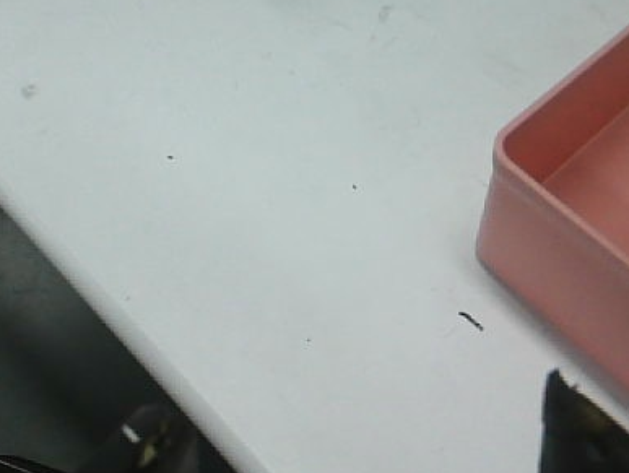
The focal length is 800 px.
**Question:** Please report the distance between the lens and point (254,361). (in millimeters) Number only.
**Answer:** 410

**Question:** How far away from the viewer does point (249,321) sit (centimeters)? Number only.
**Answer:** 42.0

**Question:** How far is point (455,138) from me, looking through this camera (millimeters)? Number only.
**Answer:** 479

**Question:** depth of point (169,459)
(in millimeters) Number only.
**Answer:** 102

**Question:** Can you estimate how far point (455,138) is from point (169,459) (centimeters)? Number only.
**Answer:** 40.1

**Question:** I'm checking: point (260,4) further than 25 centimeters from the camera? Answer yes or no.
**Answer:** yes

